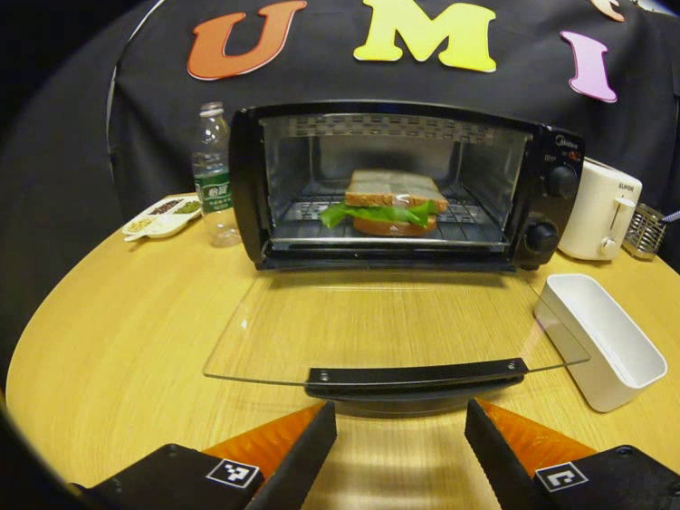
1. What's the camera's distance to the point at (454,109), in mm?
About 195 millimeters from the camera.
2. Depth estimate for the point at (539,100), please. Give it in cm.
50.7 centimeters.
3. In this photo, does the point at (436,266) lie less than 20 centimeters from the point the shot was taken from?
no
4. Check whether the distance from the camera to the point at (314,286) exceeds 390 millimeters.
no
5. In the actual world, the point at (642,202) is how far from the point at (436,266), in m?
0.739 meters
